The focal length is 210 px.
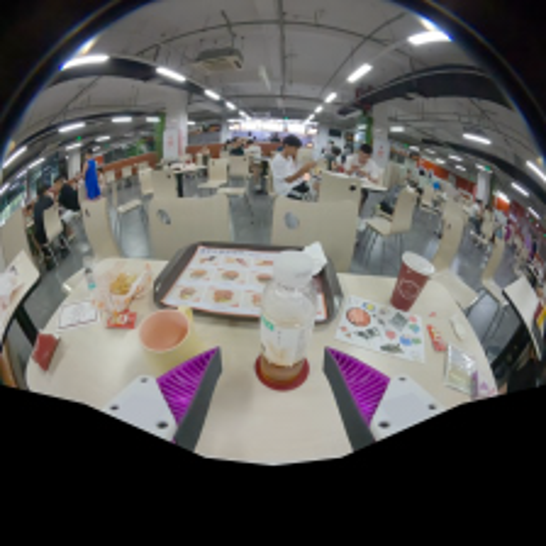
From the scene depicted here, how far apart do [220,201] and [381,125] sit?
6.978 meters

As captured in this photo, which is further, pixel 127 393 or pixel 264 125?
pixel 264 125

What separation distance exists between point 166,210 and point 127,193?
5.859 meters

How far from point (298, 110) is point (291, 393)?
8.260m

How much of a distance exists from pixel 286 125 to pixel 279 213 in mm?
7534

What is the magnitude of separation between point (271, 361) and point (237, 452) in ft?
0.478

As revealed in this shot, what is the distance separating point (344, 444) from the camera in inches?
8.30

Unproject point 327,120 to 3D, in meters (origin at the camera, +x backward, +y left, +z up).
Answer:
(-6.030, -1.960, 5.454)

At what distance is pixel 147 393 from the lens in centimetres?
7.7

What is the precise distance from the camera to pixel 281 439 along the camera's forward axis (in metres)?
0.224

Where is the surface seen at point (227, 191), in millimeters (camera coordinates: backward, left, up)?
(-2784, 634, 1130)

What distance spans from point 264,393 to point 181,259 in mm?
422

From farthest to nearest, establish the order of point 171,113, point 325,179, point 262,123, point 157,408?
point 262,123 → point 171,113 → point 325,179 → point 157,408

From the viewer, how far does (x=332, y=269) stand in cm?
53.3

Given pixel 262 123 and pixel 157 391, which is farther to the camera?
pixel 262 123

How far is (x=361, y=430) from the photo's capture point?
0.213 feet

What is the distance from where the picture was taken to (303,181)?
2.425m

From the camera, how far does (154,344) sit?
0.285 meters

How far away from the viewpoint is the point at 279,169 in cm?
230.8

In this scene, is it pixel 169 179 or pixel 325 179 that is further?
pixel 169 179

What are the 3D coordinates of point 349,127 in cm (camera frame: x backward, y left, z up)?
(-604.0, -277.8, 524.5)

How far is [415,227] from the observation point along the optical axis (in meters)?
3.650

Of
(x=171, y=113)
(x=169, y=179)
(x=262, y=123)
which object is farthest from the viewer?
(x=262, y=123)
